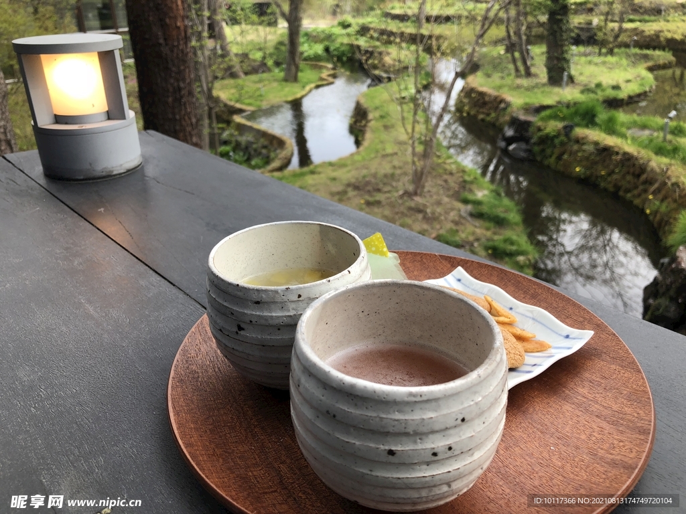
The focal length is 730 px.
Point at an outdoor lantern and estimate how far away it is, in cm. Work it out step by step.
Position in the image: (78, 105)
Endpoints: (56, 36), (103, 177)
Size in pixels = sqrt((103 - 56)^2 + (177 - 36)^2) = 149 px
True size ≈ 16.0 cm
Distance = focal length * true size / size in pixels = 730 * 16.0 / 149 = 78.4 cm
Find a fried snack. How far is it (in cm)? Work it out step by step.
Position in the image: (473, 298)
Endpoints: (443, 286), (490, 308)
Size in pixels = sqrt((490 - 443)^2 + (308 - 286)^2) = 52 px
True size ≈ 3.3 cm
Distance = focal length * true size / size in pixels = 730 * 3.3 / 52 = 46.3 cm
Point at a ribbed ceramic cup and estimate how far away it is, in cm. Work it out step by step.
Position in the image: (275, 308)
Endpoints: (224, 354), (326, 224)
Size in pixels = sqrt((326 - 224)^2 + (354 - 224)^2) = 165 px
True size ≈ 9.1 cm
Distance = focal length * true size / size in pixels = 730 * 9.1 / 165 = 40.3 cm
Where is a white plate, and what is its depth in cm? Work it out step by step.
Position in the image: (526, 322)
Endpoints: (452, 273), (567, 355)
Size in pixels = sqrt((567 - 452)^2 + (355 - 273)^2) = 141 px
True size ≈ 8.8 cm
Distance = focal length * true size / size in pixels = 730 * 8.8 / 141 = 45.6 cm
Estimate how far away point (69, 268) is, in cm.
58.2
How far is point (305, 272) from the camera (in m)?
0.452
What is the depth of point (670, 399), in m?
0.425
